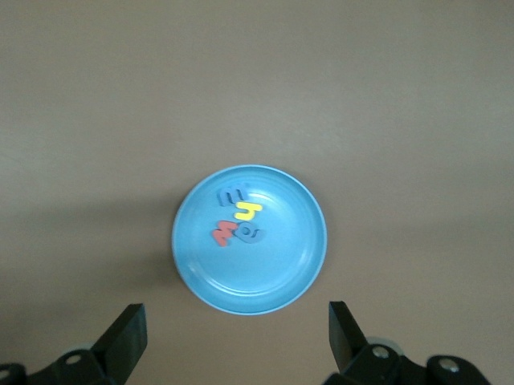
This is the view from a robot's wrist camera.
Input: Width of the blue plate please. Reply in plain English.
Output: Something like 19.8 cm.
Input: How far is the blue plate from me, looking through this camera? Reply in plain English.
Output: The blue plate sits about 41.4 cm away.
